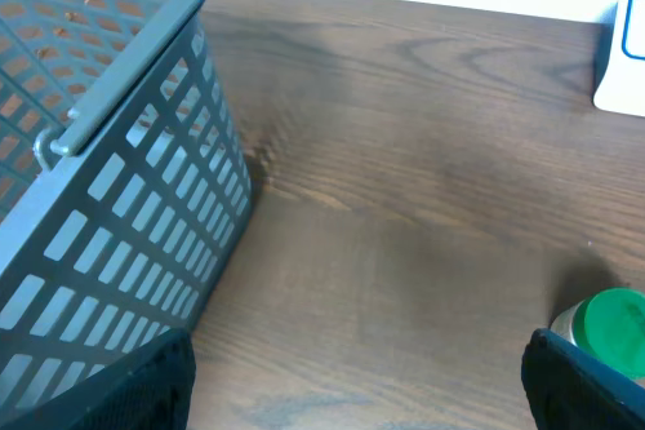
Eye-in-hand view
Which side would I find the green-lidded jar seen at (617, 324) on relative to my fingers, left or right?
Right!

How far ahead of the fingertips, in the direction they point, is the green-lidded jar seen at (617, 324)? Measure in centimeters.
Roughly 17.5cm.

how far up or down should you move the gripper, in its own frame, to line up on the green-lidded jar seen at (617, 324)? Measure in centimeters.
Down by 15.1cm.

